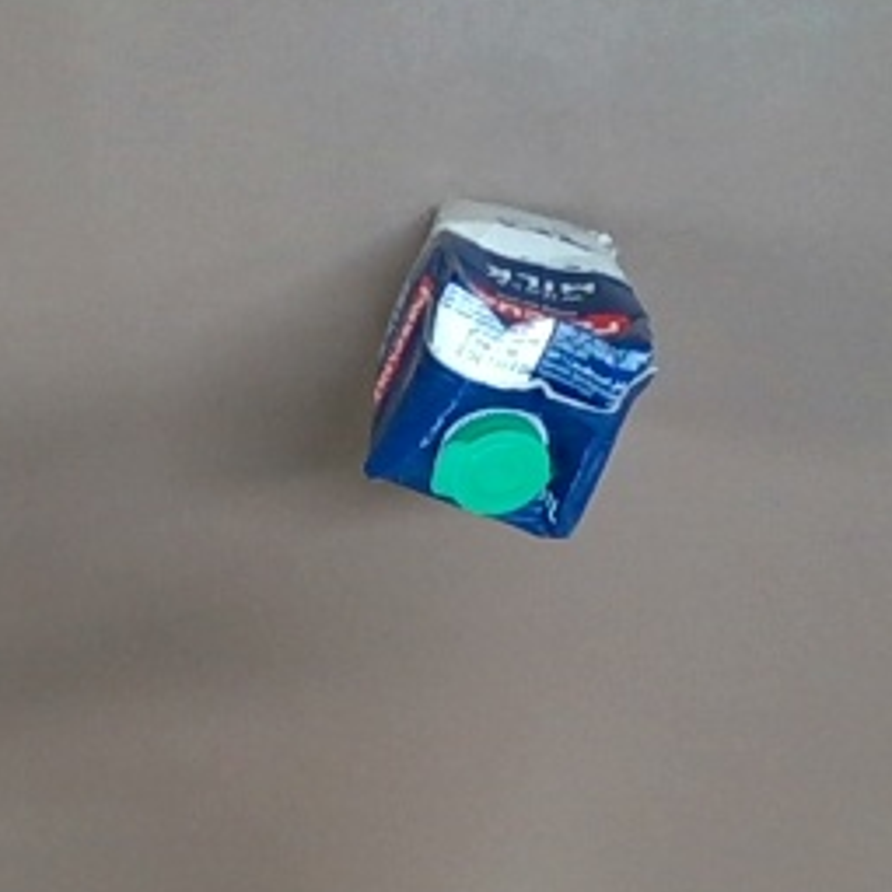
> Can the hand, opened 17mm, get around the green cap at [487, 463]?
No.
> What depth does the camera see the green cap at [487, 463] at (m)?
Roughly 0.394m.
